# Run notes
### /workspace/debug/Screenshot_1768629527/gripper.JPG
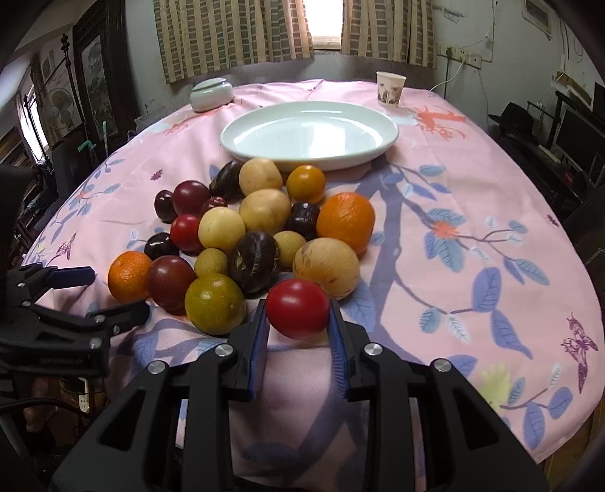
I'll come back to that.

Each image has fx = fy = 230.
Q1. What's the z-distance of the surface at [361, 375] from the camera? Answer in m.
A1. About 0.07 m.

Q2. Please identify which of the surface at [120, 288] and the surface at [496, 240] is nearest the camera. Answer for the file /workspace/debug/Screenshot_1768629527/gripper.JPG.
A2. The surface at [120, 288].

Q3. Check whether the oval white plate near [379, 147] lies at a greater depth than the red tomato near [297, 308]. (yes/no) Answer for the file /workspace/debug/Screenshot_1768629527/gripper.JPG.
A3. Yes.

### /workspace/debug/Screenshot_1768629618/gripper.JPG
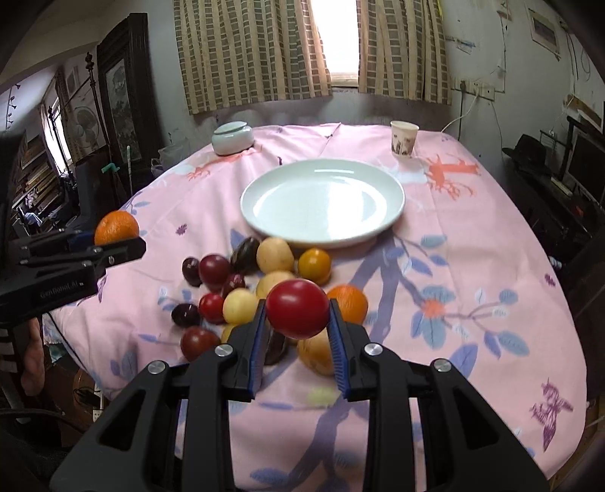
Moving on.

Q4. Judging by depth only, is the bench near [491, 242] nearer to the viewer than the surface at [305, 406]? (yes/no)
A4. No.

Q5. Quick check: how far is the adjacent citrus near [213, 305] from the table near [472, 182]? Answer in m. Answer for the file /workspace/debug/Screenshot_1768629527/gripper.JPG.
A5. About 0.31 m.

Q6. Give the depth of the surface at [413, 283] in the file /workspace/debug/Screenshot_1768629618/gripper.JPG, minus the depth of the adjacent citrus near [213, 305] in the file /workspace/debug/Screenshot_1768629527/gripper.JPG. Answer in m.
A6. 0.11 m.

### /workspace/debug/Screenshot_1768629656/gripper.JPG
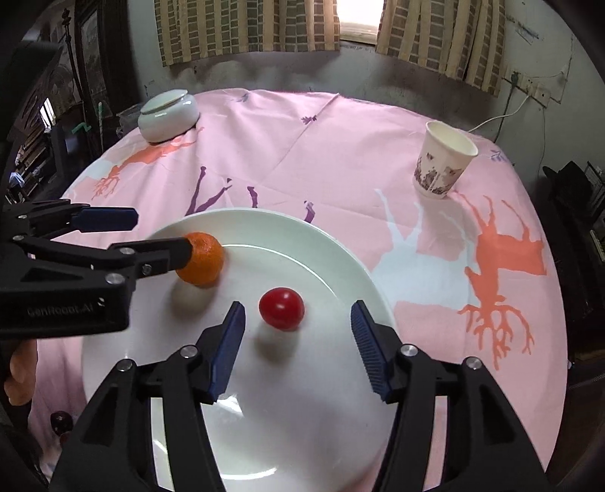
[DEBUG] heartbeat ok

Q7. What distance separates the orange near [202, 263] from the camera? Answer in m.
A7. About 0.17 m.

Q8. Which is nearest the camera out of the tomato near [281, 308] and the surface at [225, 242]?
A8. The tomato near [281, 308].

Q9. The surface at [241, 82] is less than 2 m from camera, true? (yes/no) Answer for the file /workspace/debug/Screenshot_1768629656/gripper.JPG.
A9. Yes.

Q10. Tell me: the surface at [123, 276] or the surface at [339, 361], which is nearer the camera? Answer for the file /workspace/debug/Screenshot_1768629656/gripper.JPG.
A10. The surface at [123, 276].

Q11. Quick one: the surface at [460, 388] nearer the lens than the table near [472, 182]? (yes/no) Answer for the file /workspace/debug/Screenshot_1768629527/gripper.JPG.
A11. Yes.

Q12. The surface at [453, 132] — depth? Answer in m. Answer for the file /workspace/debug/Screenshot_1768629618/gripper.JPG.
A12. About 0.93 m.

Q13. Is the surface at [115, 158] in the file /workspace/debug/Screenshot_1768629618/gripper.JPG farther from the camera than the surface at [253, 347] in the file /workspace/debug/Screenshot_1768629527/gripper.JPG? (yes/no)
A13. Yes.

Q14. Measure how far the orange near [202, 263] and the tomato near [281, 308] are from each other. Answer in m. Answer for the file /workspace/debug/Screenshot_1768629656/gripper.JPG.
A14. About 0.07 m.

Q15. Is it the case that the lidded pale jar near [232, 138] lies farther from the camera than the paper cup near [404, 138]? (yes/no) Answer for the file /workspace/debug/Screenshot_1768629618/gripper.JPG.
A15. Yes.

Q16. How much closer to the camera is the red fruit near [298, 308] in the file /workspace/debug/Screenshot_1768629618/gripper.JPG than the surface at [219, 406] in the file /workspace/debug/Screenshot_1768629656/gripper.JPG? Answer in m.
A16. 0.03 m.

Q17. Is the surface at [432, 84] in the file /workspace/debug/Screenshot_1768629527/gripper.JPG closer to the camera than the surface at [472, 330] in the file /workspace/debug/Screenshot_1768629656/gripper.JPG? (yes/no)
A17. No.

